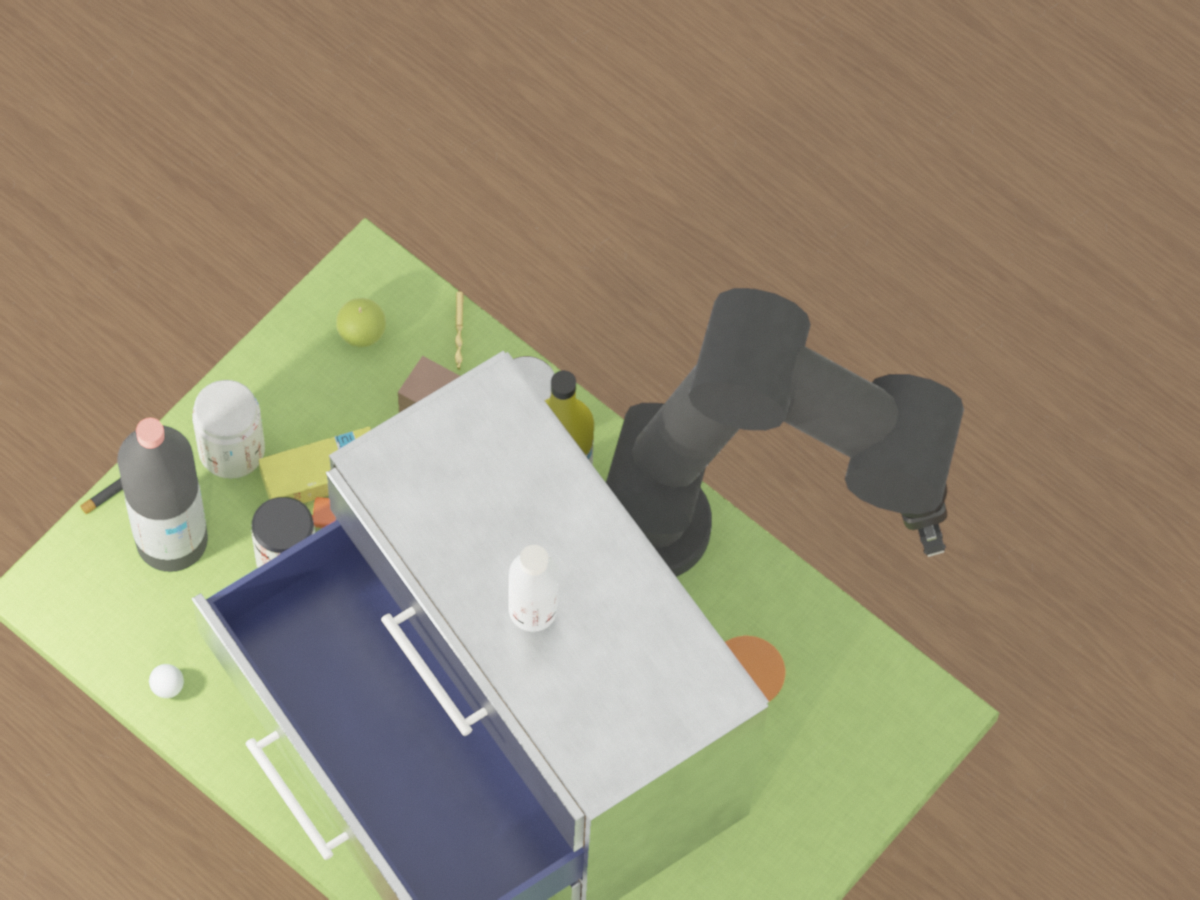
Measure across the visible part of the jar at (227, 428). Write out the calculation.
Real size: about 7.9 cm
Edge pixels: (196, 434), (261, 423)
Apparent size = sqrt((261 - 196)^2 + (434 - 423)^2) = 66 px
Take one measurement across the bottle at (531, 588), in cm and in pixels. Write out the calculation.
Real size: about 5.2 cm
Edge pixels: (509, 588), (557, 588)
Apparent size = 557 - 509 = 48 px
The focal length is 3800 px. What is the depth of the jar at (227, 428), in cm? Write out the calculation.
Distance from the camera = focal length * real size / apparent size = 3800 * 7.9 / 66 = 454.8 cm
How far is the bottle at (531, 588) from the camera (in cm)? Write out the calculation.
Distance from the camera = focal length * real size / apparent size = 3800 * 5.2 / 48 = 411.7 cm
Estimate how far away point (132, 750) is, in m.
5.417
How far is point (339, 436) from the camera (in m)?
4.619
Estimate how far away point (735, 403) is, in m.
4.113
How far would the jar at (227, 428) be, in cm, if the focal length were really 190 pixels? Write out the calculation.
Distance from the camera = focal length * real size / apparent size = 190 * 7.9 / 66 = 22.7 cm
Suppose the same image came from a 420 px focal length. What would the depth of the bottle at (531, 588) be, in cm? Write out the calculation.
Distance from the camera = focal length * real size / apparent size = 420 * 5.2 / 48 = 45.5 cm
